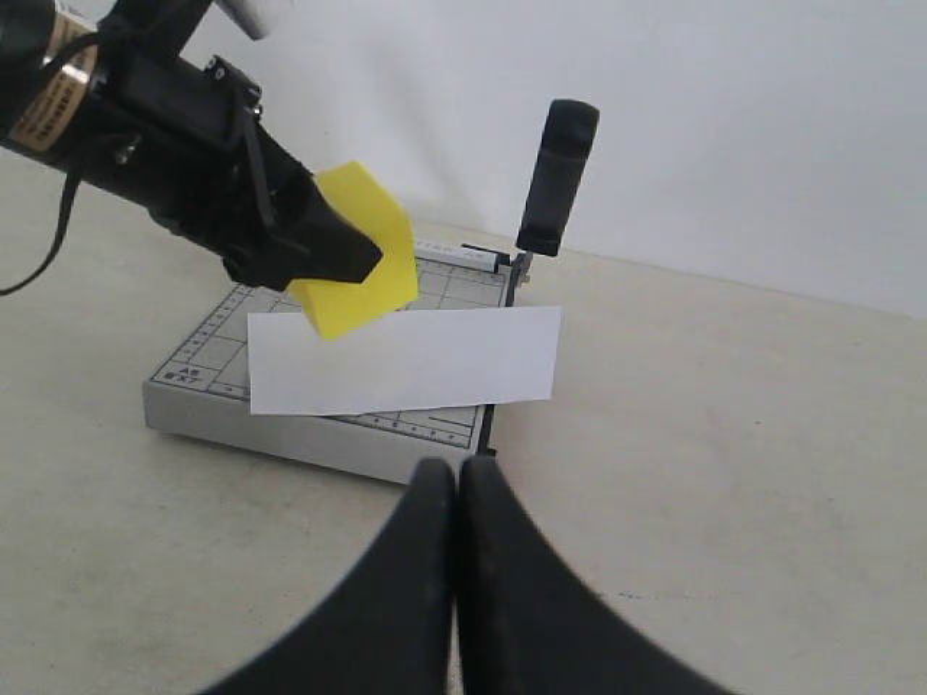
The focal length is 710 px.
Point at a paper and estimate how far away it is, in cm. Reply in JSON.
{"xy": [436, 364], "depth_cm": 42.1}
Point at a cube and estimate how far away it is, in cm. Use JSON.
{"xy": [388, 246], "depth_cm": 35.1}
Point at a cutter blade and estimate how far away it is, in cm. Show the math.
Location: (558, 161)
Edge pixels: (533, 170), (579, 183)
Apparent size = √((579 − 533)² + (183 − 170)²) = 48 px
Actual size ≈ 1.8 cm
Distance from the camera = focal length × actual size ÷ apparent size = 710 × 1.8 ÷ 48 = 26.6 cm
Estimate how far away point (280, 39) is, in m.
0.64
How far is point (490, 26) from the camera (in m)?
0.59
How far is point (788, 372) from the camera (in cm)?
54.5
